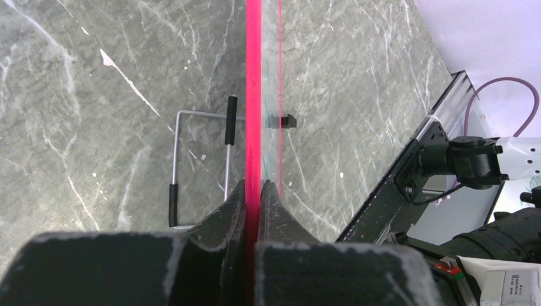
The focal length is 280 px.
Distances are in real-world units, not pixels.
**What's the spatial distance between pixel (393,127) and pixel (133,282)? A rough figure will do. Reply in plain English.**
The distance is about 59 cm.

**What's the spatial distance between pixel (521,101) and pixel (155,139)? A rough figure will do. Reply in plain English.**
The distance is about 82 cm.

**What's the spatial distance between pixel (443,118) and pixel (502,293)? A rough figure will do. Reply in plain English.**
The distance is about 58 cm.

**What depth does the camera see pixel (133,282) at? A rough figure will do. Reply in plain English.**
3 cm, roughly.

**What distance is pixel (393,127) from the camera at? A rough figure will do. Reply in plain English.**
Close to 56 cm.

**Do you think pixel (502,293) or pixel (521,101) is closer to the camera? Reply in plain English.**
The closer one is pixel (502,293).

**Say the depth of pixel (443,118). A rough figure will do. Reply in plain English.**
Close to 64 cm.

